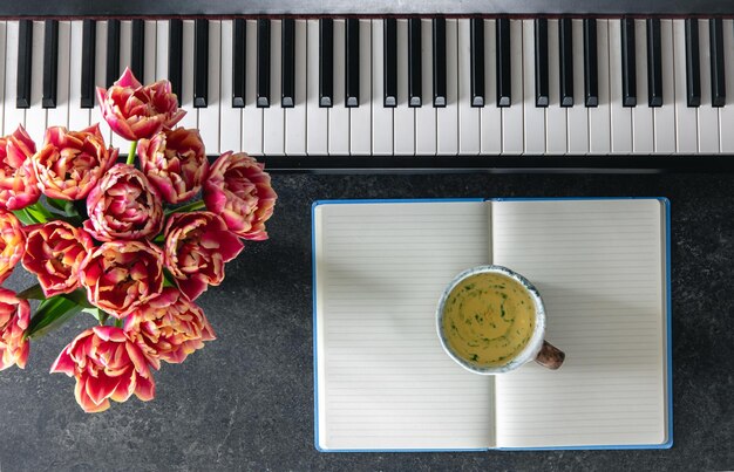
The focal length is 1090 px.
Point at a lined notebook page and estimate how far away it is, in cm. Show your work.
Location: (586, 323)
Endpoints: (584, 202), (591, 443)
Apparent span = sqrt((591 - 584)**2 + (443 - 202)**2) = 241 px
True span ~ 24.8 cm
Distance = focal length * true span / apparent span = 1090 * 24.8 / 241 = 112.2 cm
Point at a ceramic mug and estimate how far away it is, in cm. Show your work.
Location: (494, 322)
Endpoints: (443, 291), (561, 363)
Apparent span = sqrt((561 - 443)**2 + (363 - 291)**2) = 138 px
True span ~ 13.1 cm
Distance = focal length * true span / apparent span = 1090 * 13.1 / 138 = 103.5 cm
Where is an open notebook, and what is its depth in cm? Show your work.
Location: (531, 398)
Endpoints: (317, 325), (668, 325)
Apparent span = 668 - 317 = 351 px
True span ~ 36.1 cm
Distance = focal length * true span / apparent span = 1090 * 36.1 / 351 = 112.1 cm
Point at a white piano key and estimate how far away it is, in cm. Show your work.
Location: (427, 96)
Endpoints: (425, 155), (427, 19)
Apparent span = sqrt((427 - 425)**2 + (155 - 19)**2) = 136 px
True span ~ 13.1 cm
Distance = focal length * true span / apparent span = 1090 * 13.1 / 136 = 105.0 cm
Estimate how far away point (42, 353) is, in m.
1.132
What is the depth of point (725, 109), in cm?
104.9
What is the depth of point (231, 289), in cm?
113.8
